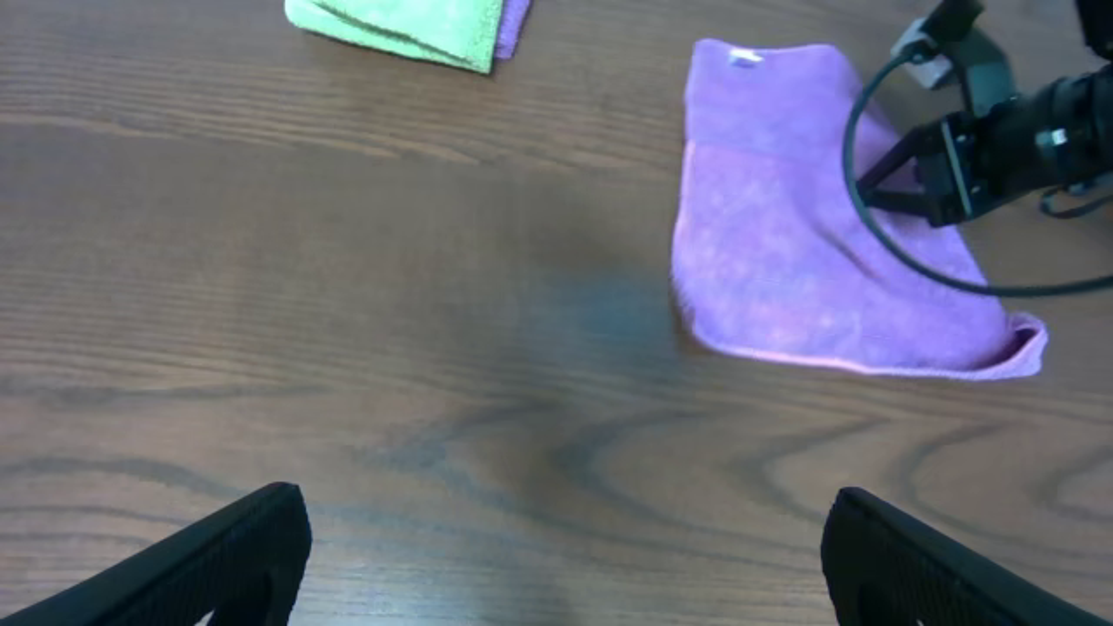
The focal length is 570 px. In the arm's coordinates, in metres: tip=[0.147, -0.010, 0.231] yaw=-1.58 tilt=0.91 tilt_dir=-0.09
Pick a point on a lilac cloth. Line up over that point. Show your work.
Lilac cloth: at (797, 294)
Going straight down, the gripper lands at: (514, 562)
Offset right in the picture ≈ 0.192 m
Offset up in the picture ≈ 0.176 m
Picture right, in the arm's axes = (cos(yaw), sin(yaw)) = (cos(-1.58), sin(-1.58)) = (-0.009, -1.000)
Picture up, in the arm's axes = (-sin(yaw), cos(yaw)) = (1.000, -0.009)
Move = offset right · picture right + offset up · picture up = 0.192 · (-0.009, -1.000) + 0.176 · (1.000, -0.009) = (0.174, -0.194) m
New position = tip + move = (0.147, -0.010) + (0.174, -0.194) = (0.321, -0.204) m
Distance to move = √(0.174² + (-0.194)²) = 0.261 m
Lined up before the move (within 0.02 m)? 0.261 ≥ 0.02, so no
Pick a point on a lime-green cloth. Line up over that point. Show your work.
Lime-green cloth: at (442, 32)
Going straight down, the gripper lands at: (514, 562)
Offset right in the picture ≈ -0.070 m
Offset up in the picture ≈ 0.361 m
Picture right, in the arm's axes = (cos(yaw), sin(yaw)) = (cos(-1.58), sin(-1.58)) = (-0.009, -1.000)
Picture up, in the arm's axes = (-sin(yaw), cos(yaw)) = (1.000, -0.009)
Move = offset right · picture right + offset up · picture up = -0.070 · (-0.009, -1.000) + 0.361 · (1.000, -0.009) = (0.362, 0.067) m
New position = tip + move = (0.147, -0.010) + (0.362, 0.067) = (0.509, 0.057) m
Distance to move = √(0.362² + 0.067²) = 0.368 m
Lined up before the move (within 0.02 m)? 0.368 ≥ 0.02, so no
